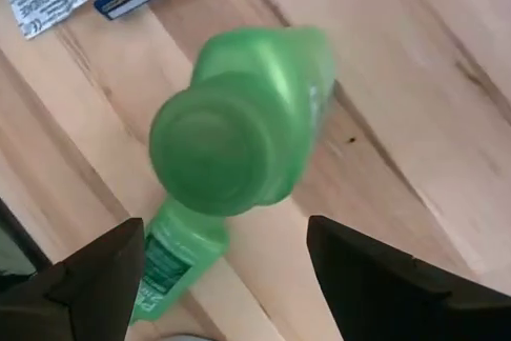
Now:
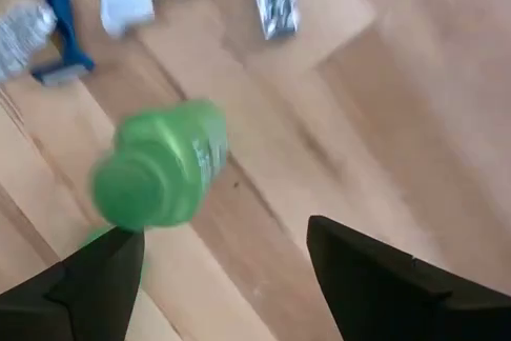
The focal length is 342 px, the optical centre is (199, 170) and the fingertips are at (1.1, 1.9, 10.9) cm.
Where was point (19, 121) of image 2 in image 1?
[86, 67]
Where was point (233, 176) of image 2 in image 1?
[349, 128]
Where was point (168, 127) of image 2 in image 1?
[273, 53]
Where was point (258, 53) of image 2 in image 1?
out of view
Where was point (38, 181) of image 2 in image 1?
[108, 134]
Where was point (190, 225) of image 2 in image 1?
[291, 196]
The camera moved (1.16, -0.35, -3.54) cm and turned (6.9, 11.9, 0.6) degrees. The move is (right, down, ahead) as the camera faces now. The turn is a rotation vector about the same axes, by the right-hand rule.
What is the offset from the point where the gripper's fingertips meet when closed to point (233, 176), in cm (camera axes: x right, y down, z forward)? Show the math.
Match in image 1: (349, 128)
Lens distortion: small
With the camera's turn undone = (349, 128) rotated by (-6.9, -11.9, -0.6) degrees = (269, 170)
Parallax in x = 269 - 233 = 36 px
Pixels from centre = 269 - 199 = 70 px
Depth = (focal length · move right - pixels from centre · move ahead) / parallax = (342 · 1.16 - 70 · (-3.54)) / 36 = (396.72 - (-247.8)) / 36 = 644.52 / 36 = 17.9 cm
Right of the camera = (x - centre x) · depth / focal length = (233 - 199) · 17.9 / 342 = 1.8 cm
Down from the camera = (y - centre y) · depth / focal length = (176 - 170) · 17.9 / 342 = 0.3 cm
From the fingertips = (right, down, depth) - fingertips = (1.8, 0.3, 17.9) - (1.1, 1.9, 10.9) = (0.7, -1.6, 7.0) cm
Would the fingertips close on that exact spot? no
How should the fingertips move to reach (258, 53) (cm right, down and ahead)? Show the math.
Match in image 1: out of view, so can't triangulate
Depth by eye ≈ 16.1 cm
Right of the camera = (x - centre x) · depth / focal length = (258 - 199) · 16.1 / 342 = 2.8 cm
Down from the camera = (y - centre y) · depth / focal length = (53 - 170) · 16.1 / 342 = -5.5 cm
From the fingertips = (right, down, depth) - fingertips = (2.8, -5.5, 16.1) - (1.1, 1.9, 10.9) = (1.7, -7.4, 5.2) cm
Would the fingertips close on that exact spot? no
